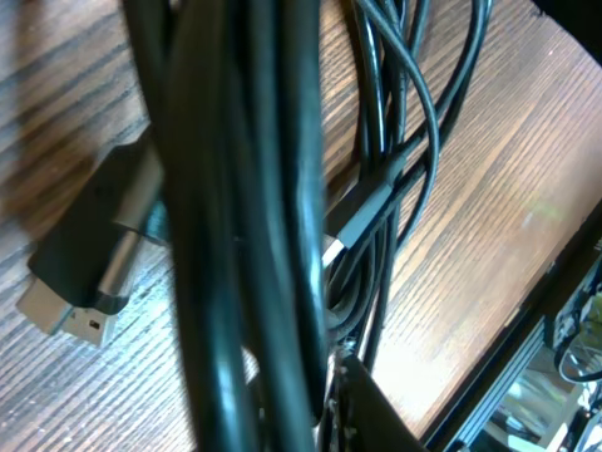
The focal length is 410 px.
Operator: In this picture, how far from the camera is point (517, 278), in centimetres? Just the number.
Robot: 31.8
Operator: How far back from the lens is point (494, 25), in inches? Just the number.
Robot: 6.7
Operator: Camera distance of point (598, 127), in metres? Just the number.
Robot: 0.300
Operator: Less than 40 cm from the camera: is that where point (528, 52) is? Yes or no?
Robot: yes
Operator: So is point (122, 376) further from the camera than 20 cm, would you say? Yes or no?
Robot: no
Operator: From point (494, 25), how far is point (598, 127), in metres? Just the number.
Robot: 0.195
